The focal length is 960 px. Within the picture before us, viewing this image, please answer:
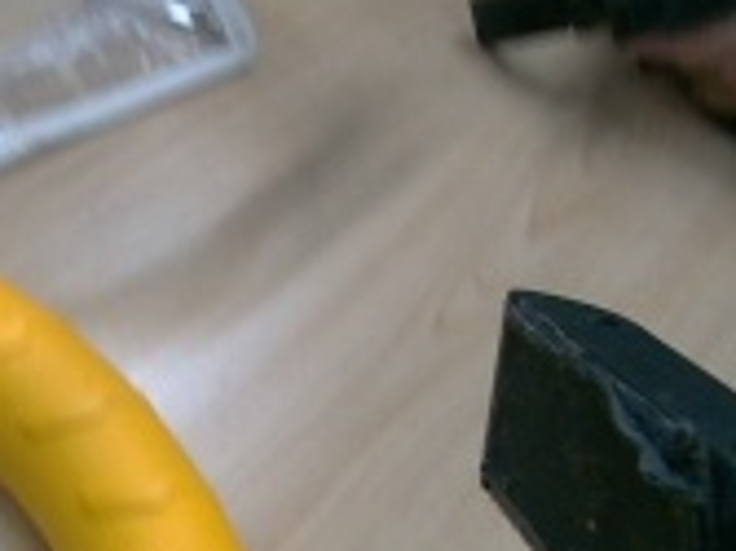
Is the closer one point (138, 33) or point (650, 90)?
point (138, 33)

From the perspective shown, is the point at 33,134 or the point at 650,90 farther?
the point at 650,90

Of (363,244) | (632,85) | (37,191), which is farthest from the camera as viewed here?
(632,85)

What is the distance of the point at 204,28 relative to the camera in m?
0.384

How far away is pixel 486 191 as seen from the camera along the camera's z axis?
1.309ft

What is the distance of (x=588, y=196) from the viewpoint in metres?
0.425

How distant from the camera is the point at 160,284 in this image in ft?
0.986

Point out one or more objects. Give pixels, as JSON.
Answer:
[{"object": "ring", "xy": [147, 504]}]

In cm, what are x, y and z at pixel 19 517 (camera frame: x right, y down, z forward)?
(-9.0, 6.3, 23.3)

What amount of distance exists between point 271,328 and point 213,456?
53 millimetres

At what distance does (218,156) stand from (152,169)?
0.027 metres

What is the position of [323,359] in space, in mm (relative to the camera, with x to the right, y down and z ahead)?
(-15, 27, 312)

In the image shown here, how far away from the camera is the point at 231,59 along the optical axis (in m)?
0.379

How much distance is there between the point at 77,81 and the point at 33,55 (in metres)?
0.019

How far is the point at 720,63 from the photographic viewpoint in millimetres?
465

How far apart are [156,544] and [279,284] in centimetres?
13.2

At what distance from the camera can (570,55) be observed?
1.594 ft

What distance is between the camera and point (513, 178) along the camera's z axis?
0.411 meters
